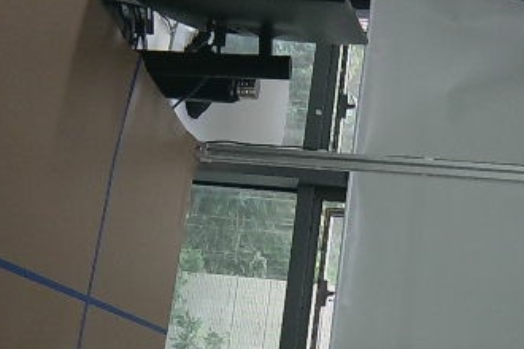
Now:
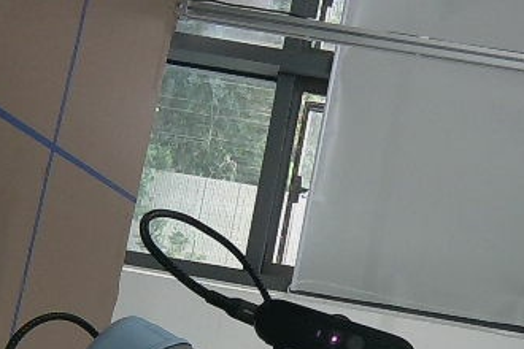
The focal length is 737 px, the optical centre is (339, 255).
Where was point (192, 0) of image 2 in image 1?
[211, 143]
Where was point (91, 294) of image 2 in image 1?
out of view
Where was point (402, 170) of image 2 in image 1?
[424, 269]
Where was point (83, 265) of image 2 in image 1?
out of view
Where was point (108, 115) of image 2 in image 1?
[137, 259]
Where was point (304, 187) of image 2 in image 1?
[330, 291]
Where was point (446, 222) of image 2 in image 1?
[473, 317]
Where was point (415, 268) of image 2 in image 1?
out of view
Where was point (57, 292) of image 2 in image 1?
out of view
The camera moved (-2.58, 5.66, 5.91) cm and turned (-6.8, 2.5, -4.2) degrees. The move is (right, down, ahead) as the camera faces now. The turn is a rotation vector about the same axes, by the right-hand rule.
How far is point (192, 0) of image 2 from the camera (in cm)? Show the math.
Same point in image 1: (211, 143)
Lens distortion: small
Corrected for the turn = (211, 143) rotated by (6.8, -2.5, 4.2) degrees = (186, 39)
Disparity in y = 39 - 0 = 39 px
Pixels from centre = 39 - 255 = -216 px
Depth = (focal length · move down - pixels from centre · move ahead) / disparity = (737 · 5.66 - (-216) · 5.91) / 39 = (4171.42 - (-1276.56)) / 39 = 5447.98 / 39 = 139.7 cm
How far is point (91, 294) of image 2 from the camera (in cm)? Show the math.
Same point in image 1: out of view, so can't triangulate
Depth ≈ 124.1 cm
